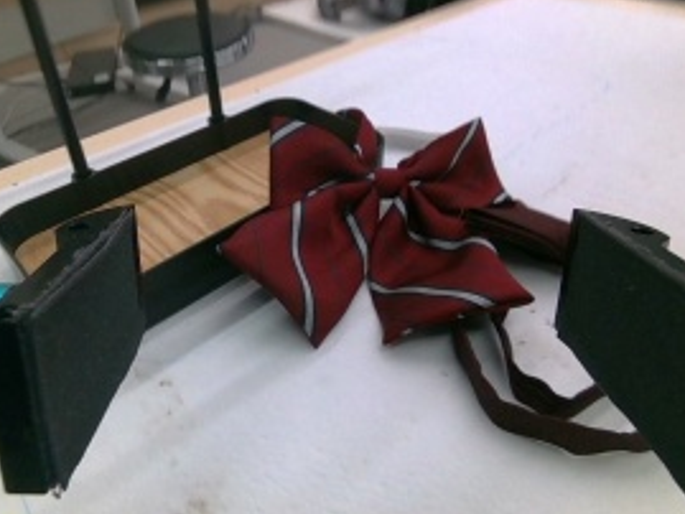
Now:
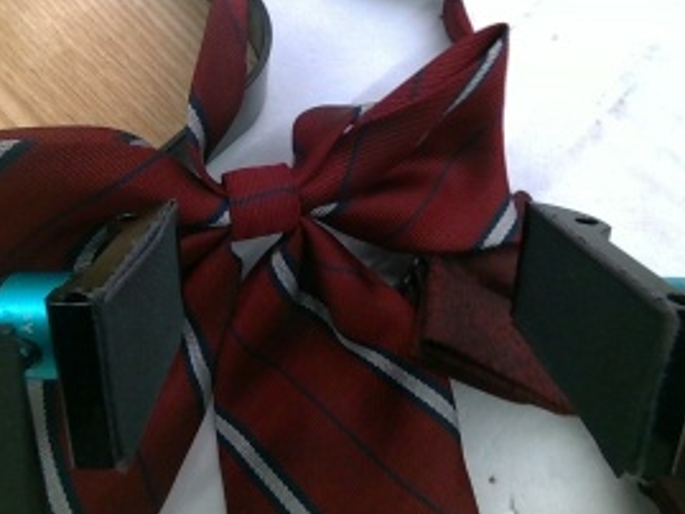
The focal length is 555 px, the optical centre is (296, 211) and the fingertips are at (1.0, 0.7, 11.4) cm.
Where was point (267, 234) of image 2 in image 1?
[393, 194]
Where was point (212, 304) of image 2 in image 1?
[369, 220]
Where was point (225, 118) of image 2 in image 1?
[370, 156]
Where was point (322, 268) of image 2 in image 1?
[419, 209]
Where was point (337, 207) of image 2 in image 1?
[420, 183]
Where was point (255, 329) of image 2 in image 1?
[390, 235]
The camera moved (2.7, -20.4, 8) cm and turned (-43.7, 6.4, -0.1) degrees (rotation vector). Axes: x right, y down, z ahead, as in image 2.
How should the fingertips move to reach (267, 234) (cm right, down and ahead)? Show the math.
Same point in image 1: (393, 194)
Lens distortion: small
Corrected for the turn = (393, 194) rotated by (43.7, -6.4, 0.1) degrees = (354, -347)
Disparity in y = -347 - 234 = -581 px
Pixels from centre = -347 - 211 = -558 px
Depth = (focal length × move down - pixels from centre × move ahead) / disparity = (555 × (-20.4) - (-558) × 8) / (-581) = (-11322 - (-4464)) / (-581) = -6858 / (-581) = 11.8 cm
Right of the camera = (x - centre x) × depth / focal length = (267 - 296) × 11.8 / 555 = -0.6 cm
Down from the camera = (y - centre y) × depth / focal length = (234 - 211) × 11.8 / 555 = 0.5 cm
Offset = (right, down, depth) - fingertips = (-0.6, 0.5, 11.8) - (1.0, 0.7, 11.4) = (-1.6, -0.2, 0.4) cm
Would closing now pinch that exact spot? maybe
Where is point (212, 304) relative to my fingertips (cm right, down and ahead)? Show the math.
Same point in image 1: (369, 220)
Lens distortion: small
Corrected for the turn = (369, 220) rotated by (43.7, -6.4, 0.1) degrees = (318, -300)
Disparity in y = -300 - 304 = -604 px
Pixels from centre = -300 - 211 = -511 px
Depth = (focal length × move down - pixels from centre × move ahead) / disparity = (555 × (-20.4) - (-511) × 8) / (-604) = (-11322 - (-4088)) / (-604) = -7234 / (-604) = 12.0 cm
Right of the camera = (x - centre x) × depth / focal length = (212 - 296) × 12.0 / 555 = -1.8 cm
Down from the camera = (y - centre y) × depth / focal length = (304 - 211) × 12.0 / 555 = 2.0 cm
Offset = (right, down, depth) - fingertips = (-1.8, 2.0, 12.0) - (1.0, 0.7, 11.4) = (-2.8, 1.3, 0.6) cm
Would closing now pinch that exact spot? maybe
